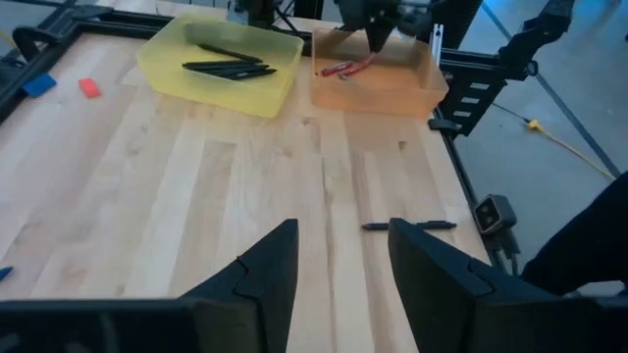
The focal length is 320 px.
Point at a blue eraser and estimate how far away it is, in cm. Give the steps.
Location: (44, 82)
Edges: (28, 93), (50, 77)
Size in pixels = √((50 - 28)² + (93 - 77)²) = 27 px
Actual size ≈ 4.3 cm
Distance = focal length · actual size / size in pixels = 320 · 4.3 / 27 = 51.0 cm
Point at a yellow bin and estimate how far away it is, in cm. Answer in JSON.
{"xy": [253, 96], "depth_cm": 53.3}
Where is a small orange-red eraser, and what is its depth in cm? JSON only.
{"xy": [90, 89], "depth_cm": 54.1}
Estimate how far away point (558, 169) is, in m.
1.88
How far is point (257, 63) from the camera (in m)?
0.65
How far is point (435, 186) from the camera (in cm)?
51.7
